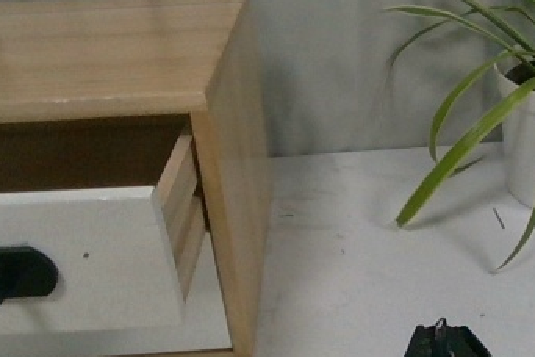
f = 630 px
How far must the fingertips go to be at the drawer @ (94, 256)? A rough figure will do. ~23 cm.
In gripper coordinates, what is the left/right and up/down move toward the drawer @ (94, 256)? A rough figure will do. 13 cm left, then 10 cm down.
